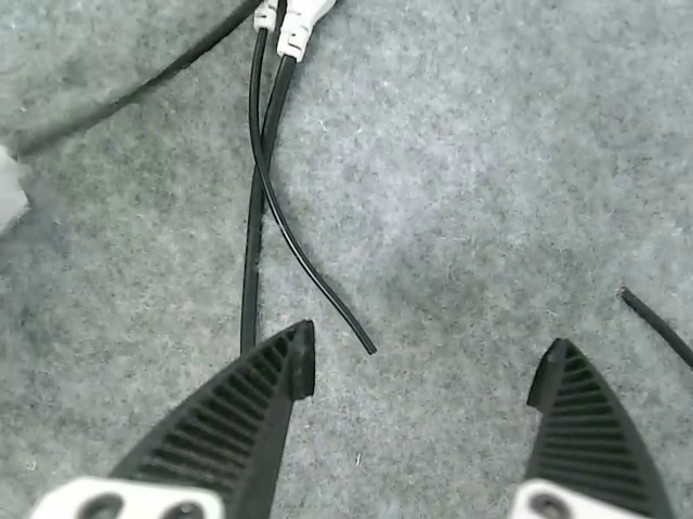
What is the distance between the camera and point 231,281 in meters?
0.183

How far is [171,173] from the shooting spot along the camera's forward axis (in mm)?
183

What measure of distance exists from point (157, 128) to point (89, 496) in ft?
0.470

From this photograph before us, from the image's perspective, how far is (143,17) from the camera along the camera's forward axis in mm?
185

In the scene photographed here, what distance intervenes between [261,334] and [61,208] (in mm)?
86

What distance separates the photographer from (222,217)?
0.184 meters

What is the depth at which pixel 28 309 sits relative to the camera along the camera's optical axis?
178 mm

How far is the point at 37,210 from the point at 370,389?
0.457ft

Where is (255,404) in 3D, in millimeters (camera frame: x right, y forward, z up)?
(-16, 94, -29)

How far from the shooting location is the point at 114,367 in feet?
0.588

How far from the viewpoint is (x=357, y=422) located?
185mm

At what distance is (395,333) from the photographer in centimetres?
18.8

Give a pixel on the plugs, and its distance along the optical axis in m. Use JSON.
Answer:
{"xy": [297, 24], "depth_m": 0.183}

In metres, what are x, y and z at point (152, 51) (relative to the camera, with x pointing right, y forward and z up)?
(-0.071, 0.184, 0.076)

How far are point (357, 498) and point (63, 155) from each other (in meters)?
0.168
